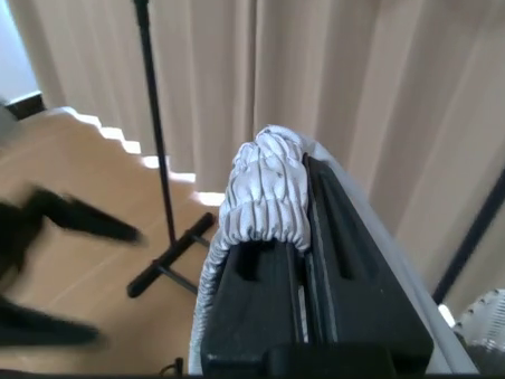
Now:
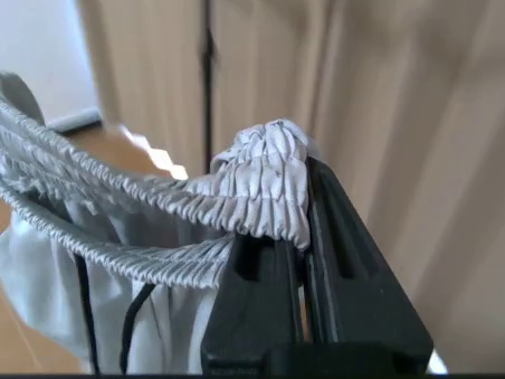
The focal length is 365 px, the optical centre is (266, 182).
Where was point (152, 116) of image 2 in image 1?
[96, 90]
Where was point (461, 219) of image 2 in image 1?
[399, 139]
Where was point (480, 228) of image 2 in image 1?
[416, 144]
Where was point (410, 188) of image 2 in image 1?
[351, 118]
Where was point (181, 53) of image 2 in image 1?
[116, 15]
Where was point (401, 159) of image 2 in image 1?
[339, 89]
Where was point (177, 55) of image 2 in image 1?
[112, 18]
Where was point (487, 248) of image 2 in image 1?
[424, 163]
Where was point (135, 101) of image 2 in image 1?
[76, 76]
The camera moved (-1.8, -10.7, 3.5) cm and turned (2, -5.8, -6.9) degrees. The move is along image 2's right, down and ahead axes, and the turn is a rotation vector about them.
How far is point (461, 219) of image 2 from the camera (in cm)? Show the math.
In image 1: (399, 139)
Lens distortion: small
Corrected for the turn = (399, 139) rotated by (-2, 5.8, 6.9) degrees = (446, 169)
Parallax in y = 169 − 219 = -50 px
Pixels from centre = 169 − 182 = -13 px
Depth = (focal length × move down − pixels from centre × move ahead) / parallax = (365 × (-10.7) − (-13) × 3.5) / (-50) = (-3905.5 − (-45.5)) / (-50) = -3860 / (-50) = 77.2 cm
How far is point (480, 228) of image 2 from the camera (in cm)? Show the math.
In image 1: (416, 144)
Lens distortion: small
Corrected for the turn = (416, 144) rotated by (-2, 5.8, 6.9) degrees = (464, 177)
Parallax in y = 177 − 228 = -51 px
Pixels from centre = 177 − 182 = -5 px
Depth = (focal length × move down − pixels from centre × move ahead) / parallax = (365 × (-10.7) − (-5) × 3.5) / (-51) = (-3905.5 − (-17.5)) / (-51) = -3888 / (-51) = 76.2 cm
